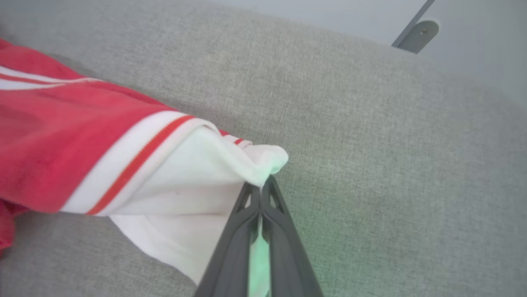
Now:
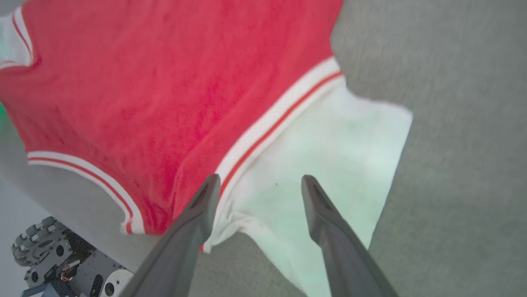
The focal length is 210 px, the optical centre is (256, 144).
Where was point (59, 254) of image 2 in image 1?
out of view
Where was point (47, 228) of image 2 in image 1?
out of view
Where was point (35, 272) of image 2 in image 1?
out of view
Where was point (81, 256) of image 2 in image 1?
out of view
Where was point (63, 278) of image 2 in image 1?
out of view
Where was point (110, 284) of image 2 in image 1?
out of view
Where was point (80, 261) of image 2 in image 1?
out of view
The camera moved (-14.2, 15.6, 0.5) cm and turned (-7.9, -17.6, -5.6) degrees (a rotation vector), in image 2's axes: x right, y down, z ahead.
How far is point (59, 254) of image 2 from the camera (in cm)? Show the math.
Match in image 1: out of view, so can't triangulate
Depth by eye: about 46.0 cm
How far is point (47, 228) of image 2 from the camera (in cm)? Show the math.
Match in image 1: out of view, so can't triangulate
Depth by eye: about 46.2 cm
